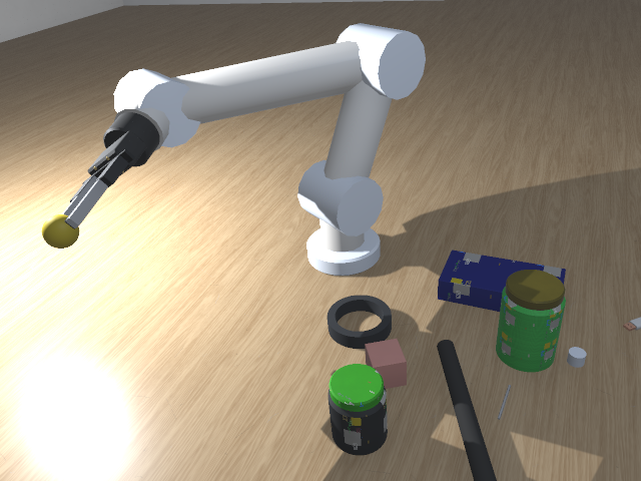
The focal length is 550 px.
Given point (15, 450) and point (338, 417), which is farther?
point (15, 450)

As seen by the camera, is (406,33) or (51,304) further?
(51,304)

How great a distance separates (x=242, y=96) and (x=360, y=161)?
0.718 ft

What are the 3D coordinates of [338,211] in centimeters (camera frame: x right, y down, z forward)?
(2.9, -4.7, 90.9)

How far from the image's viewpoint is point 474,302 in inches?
34.86

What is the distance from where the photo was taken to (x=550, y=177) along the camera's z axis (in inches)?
48.77

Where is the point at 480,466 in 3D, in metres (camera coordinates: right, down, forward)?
(0.181, 0.256, 0.623)

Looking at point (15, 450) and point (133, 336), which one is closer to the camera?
point (15, 450)

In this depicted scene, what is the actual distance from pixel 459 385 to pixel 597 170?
77.3 centimetres

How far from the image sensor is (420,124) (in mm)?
1573

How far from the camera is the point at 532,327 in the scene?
2.346 feet

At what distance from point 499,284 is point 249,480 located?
1.569 ft

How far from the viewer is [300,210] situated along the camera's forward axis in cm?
120.7

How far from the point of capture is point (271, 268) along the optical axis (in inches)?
40.61

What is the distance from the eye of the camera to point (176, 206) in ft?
4.17

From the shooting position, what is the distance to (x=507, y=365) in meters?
0.77

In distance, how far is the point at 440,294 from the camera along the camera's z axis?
35.66 inches

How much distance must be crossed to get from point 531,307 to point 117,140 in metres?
0.62

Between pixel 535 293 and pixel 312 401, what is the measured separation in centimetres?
33.0

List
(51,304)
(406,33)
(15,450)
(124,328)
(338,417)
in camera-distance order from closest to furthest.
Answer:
(338,417) → (15,450) → (406,33) → (124,328) → (51,304)

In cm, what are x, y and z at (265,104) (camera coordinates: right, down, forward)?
(-8.9, -22.1, 89.1)

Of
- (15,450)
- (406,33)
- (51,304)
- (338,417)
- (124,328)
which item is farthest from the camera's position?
(51,304)

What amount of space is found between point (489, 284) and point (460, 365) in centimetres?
16.9
